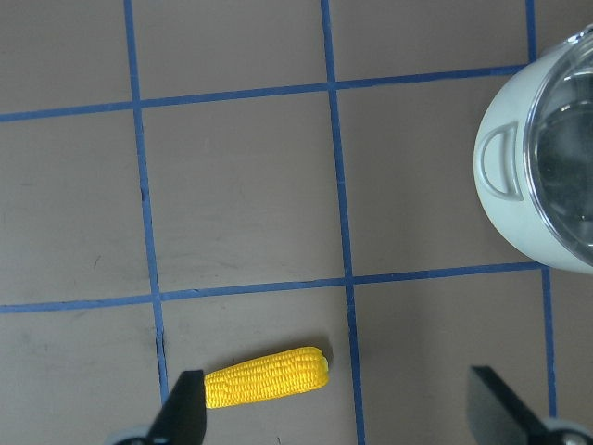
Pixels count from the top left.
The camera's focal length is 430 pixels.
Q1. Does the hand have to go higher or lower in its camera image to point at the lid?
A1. up

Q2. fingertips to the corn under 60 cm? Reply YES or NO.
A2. YES.

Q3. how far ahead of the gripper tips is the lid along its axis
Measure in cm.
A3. 32.7

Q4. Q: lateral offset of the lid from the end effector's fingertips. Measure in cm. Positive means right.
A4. 27.5

